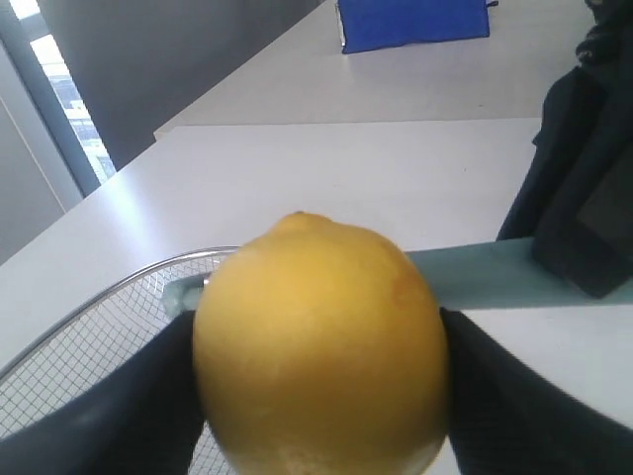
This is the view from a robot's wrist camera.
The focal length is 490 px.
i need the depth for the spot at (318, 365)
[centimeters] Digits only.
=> 8.5
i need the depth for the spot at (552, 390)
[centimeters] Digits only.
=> 8.2
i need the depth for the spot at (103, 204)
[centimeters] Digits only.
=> 62.9
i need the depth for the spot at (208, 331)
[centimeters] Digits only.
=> 9.5
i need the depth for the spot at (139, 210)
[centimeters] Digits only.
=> 59.7
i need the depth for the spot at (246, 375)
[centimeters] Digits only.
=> 8.7
